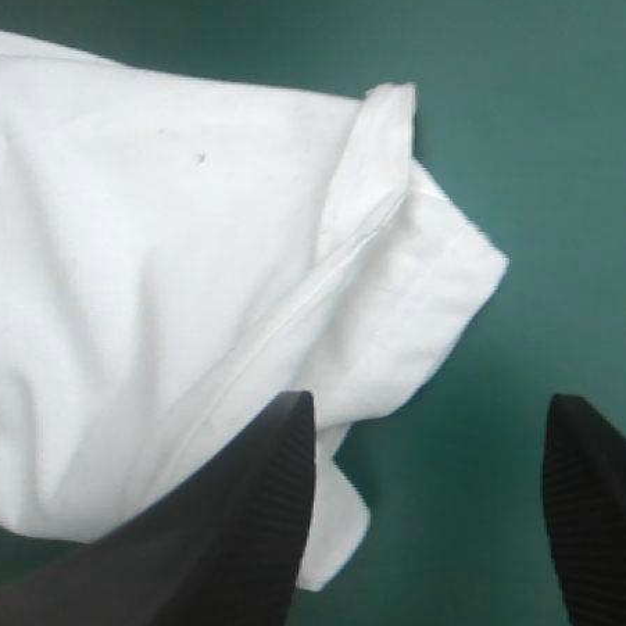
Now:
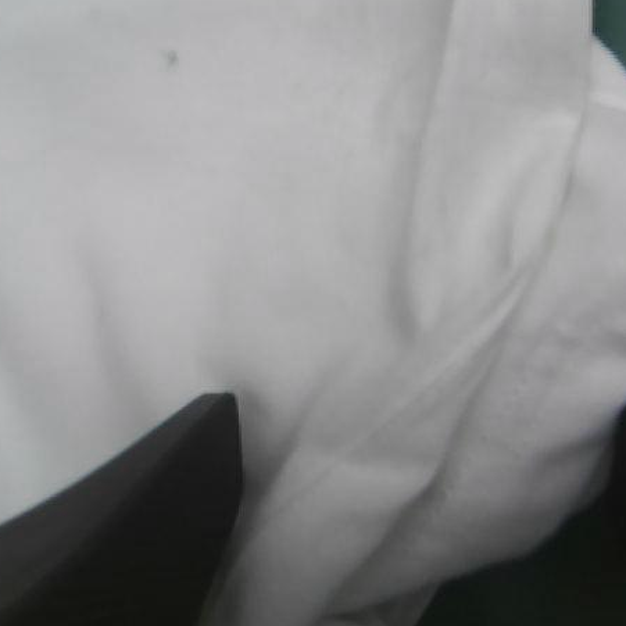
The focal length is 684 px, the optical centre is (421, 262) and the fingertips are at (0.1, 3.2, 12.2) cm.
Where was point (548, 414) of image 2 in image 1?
[407, 334]
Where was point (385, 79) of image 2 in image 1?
[311, 170]
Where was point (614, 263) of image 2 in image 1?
[433, 261]
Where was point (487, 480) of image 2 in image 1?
[373, 363]
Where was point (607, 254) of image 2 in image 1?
[430, 257]
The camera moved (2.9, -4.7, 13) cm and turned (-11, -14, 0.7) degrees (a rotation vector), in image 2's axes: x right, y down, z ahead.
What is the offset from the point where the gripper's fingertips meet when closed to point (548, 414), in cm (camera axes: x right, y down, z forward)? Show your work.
Match in image 1: (407, 334)
Lens distortion: small
With the camera's turn undone = (407, 334) rotated by (11, 14, -0.7) degrees = (577, 201)
Disparity in y = 201 − 414 = -213 px
Pixels from centre = 201 − 262 = -61 px
Depth = (focal length × move down − pixels from centre × move ahead) / disparity = (684 × (-4.7) − (-61) × 13) / (-213) = (-3214.8 − (-793)) / (-213) = -2421.8 / (-213) = 11.4 cm
Right of the camera = (x − centre x) × depth / focal length = (548 − 421) × 11.4 / 684 = 2.1 cm
Down from the camera = (y − centre y) × depth / focal length = (414 − 262) × 11.4 / 684 = 2.5 cm
Offset = (right, down, depth) − fingertips = (2.1, 2.5, 11.4) − (0.1, 3.2, 12.2) = (2.0, -0.7, -0.8) cm
Would closing now pinch that exact spot? yes
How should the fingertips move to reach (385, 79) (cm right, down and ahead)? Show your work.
Match in image 1: (311, 170)
Lens distortion: small
With the camera's turn undone = (311, 170) rotated by (11, 14, -0.7) degrees = (477, 32)
Disparity in x = 477 − 385 = 92 px
Pixels from centre = 477 − 421 = 56 px
Depth = (focal length × move right − pixels from centre × move ahead) / disparity = (684 × 2.9 − 56 × 13) / 92 = (1983.6 − 728) / 92 = 1255.6 / 92 = 13.6 cm
Right of the camera = (x − centre x) × depth / focal length = (385 − 421) × 13.6 / 684 = -0.7 cm
Down from the camera = (y − centre y) × depth / focal length = (79 − 262) × 13.6 / 684 = -3.6 cm
Offset = (right, down, depth) − fingertips = (-0.7, -3.6, 13.6) − (0.1, 3.2, 12.2) = (-0.8, -6.8, 1.4) cm
Would closing now pinch that exact spot? no
